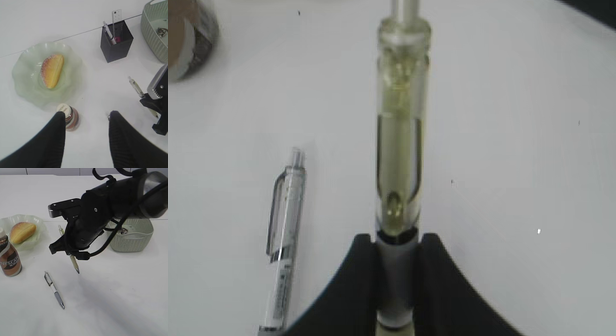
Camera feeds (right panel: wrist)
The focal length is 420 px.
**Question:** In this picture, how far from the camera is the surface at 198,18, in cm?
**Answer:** 24 cm.

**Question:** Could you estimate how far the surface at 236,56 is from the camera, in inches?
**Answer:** 10 in.

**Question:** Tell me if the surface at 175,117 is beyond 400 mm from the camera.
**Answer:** Nope.

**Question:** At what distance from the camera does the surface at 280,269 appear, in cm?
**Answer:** 23 cm.

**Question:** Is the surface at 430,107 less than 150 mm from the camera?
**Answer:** Nope.

